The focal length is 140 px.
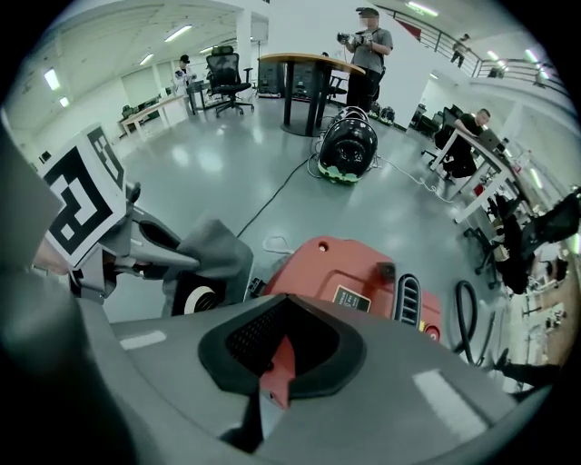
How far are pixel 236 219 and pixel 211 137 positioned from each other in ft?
4.016

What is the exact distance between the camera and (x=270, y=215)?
0.683 m

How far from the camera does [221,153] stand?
100.4 cm

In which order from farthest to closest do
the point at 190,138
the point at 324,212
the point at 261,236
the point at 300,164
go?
the point at 190,138 > the point at 300,164 > the point at 324,212 > the point at 261,236

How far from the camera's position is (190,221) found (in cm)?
64.3

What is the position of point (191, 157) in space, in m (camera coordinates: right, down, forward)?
(-0.857, -0.625, 0.985)

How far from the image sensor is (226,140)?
3.793 feet

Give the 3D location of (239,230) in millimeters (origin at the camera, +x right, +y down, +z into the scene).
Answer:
(-232, 9, 630)

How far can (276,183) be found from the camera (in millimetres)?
815

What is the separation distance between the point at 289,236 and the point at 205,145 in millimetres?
1256

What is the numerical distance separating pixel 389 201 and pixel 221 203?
1085 millimetres

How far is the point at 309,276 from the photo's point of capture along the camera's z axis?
0.122m

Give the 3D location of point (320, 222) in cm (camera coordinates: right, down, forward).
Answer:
(16.0, -3.1, 67.8)

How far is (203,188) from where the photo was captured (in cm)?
77.3

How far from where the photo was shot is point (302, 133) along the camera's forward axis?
1285 mm

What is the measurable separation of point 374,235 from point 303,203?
41.8cm

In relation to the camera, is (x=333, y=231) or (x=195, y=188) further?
(x=195, y=188)

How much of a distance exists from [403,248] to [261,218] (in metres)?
0.788

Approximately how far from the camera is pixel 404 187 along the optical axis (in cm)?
93.8

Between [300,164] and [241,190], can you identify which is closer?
[241,190]

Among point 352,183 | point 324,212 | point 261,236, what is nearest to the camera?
point 261,236

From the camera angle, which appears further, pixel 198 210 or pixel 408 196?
pixel 408 196

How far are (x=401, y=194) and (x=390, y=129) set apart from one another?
253.2cm
